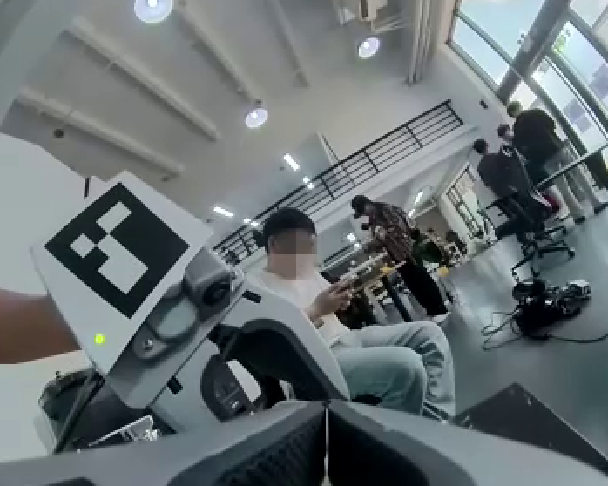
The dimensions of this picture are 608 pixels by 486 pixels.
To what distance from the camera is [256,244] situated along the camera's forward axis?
7.15m

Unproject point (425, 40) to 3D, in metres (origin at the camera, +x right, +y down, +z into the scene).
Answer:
(2.620, -4.662, 4.929)

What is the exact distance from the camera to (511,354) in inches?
43.34

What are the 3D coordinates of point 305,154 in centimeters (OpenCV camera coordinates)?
(2.9, -234.9, 687.7)

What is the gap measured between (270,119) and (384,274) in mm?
5944

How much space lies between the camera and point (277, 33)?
16.750 feet

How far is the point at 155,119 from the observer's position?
18.598 feet

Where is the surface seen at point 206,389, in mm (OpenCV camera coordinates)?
(-58, 83, 134)

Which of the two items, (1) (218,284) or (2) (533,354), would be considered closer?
(1) (218,284)

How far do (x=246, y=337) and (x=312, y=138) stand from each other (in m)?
7.20

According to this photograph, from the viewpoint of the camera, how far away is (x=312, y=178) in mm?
6968

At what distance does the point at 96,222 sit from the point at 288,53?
282.72 inches

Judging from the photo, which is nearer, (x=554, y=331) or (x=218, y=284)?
(x=218, y=284)

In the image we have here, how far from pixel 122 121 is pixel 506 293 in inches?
292.48

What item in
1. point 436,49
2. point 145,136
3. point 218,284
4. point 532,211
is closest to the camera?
point 218,284

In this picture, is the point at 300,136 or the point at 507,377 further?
the point at 300,136

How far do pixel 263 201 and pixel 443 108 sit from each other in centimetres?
532.3

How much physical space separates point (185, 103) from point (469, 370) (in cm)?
713.6

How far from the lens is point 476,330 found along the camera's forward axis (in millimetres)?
1699

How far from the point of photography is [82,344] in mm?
90

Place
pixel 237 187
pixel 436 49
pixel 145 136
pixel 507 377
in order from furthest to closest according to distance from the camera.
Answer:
pixel 237 187 → pixel 145 136 → pixel 436 49 → pixel 507 377

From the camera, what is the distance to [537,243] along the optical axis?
221.0cm

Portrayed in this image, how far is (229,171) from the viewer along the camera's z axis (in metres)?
7.18
